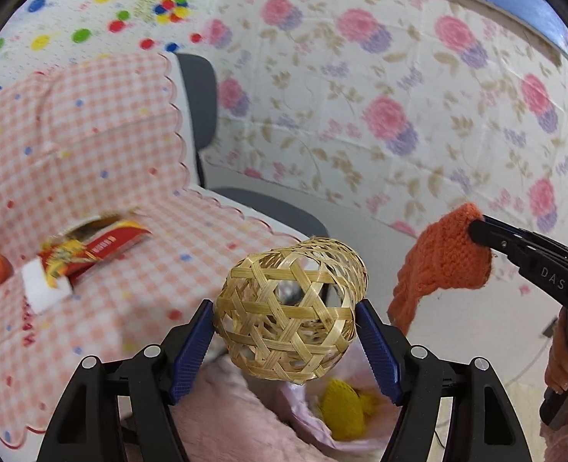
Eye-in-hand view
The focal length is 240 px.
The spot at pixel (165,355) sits 6.8 centimeters from the camera.
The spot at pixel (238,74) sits 64.0 centimeters from the camera.
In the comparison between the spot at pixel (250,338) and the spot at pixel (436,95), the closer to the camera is the spot at pixel (250,338).
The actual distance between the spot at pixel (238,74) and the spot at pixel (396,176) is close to 57.7 centimeters.
